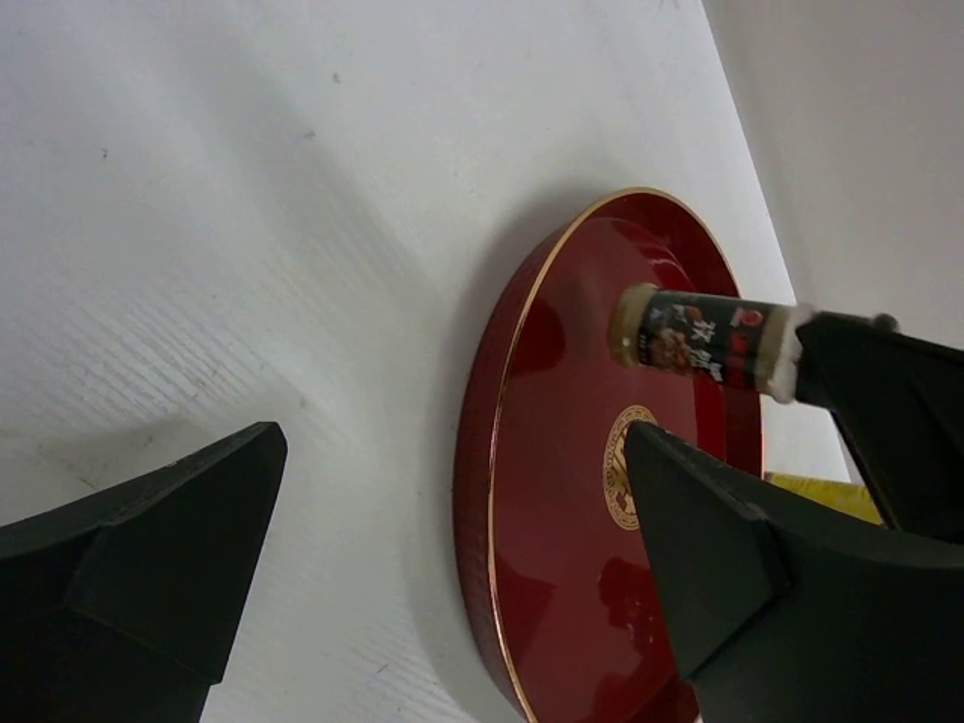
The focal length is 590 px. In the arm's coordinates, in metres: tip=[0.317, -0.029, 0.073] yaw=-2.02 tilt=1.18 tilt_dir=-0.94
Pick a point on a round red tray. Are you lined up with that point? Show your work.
Round red tray: pixel (553, 565)
Spot straight below the gripper: (316, 431)
Gap right in the image ~ 0.127 m
Gap up in the image ~ -0.065 m
Image right, in the arm's axes = (cos(yaw), sin(yaw)) = (cos(-2.02), sin(-2.02)) = (-0.434, -0.901)
Image up, in the arm's axes = (-sin(yaw), cos(yaw)) = (0.901, -0.434)
Move = gap right * image right + gap up * image up = 0.127 * (-0.434, -0.901) + (-0.065) * (0.901, -0.434) = (-0.114, -0.086) m
Target = tip + move = (0.317, -0.029) + (-0.114, -0.086) = (0.203, -0.115) m
Length of the move = sqrt((-0.114)**2 + (-0.086)**2) = 0.143 m
Lined up (within 0.02 m)? 0.143 >= 0.02, so no
